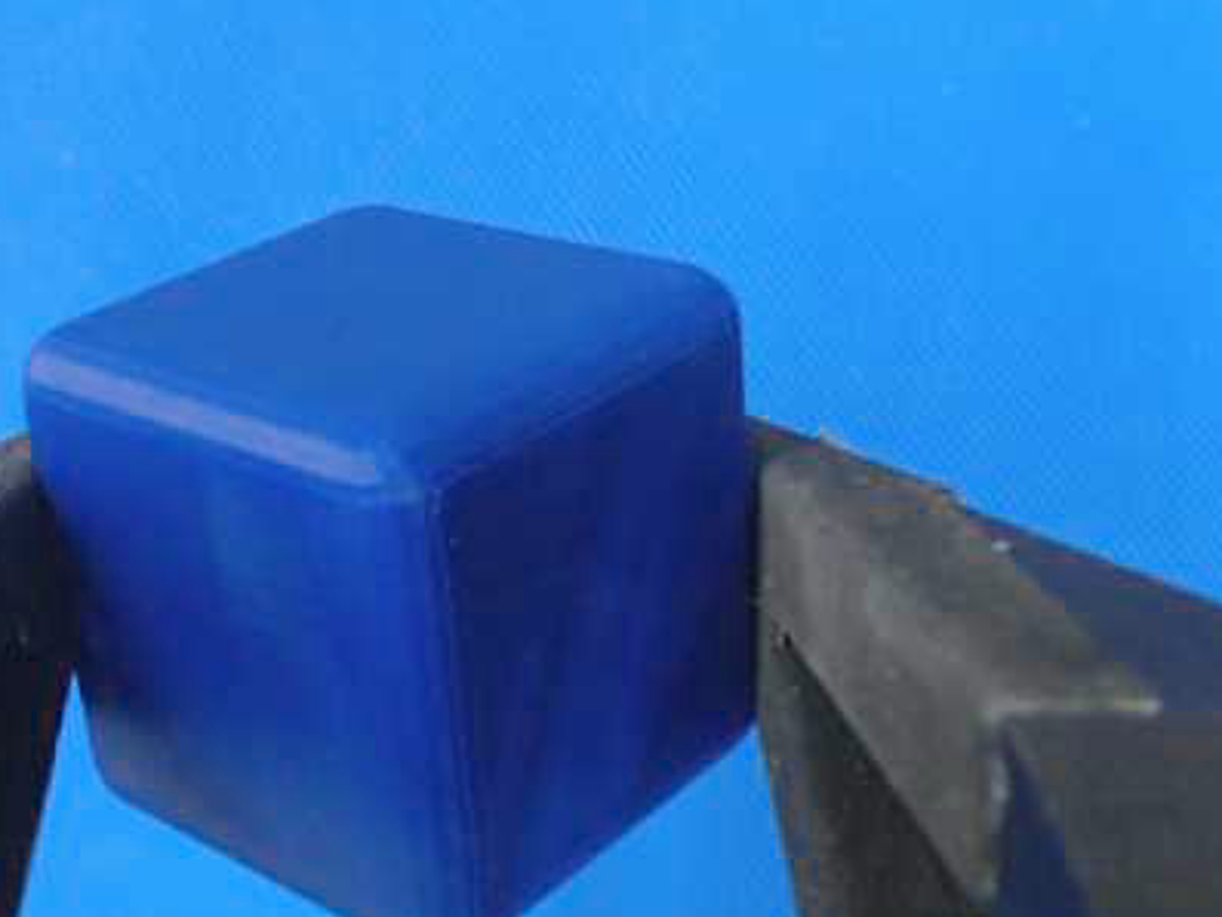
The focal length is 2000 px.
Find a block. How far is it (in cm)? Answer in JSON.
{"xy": [389, 552], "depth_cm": 10.9}
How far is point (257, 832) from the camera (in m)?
0.129
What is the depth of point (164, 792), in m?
0.136
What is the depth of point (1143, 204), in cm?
26.2
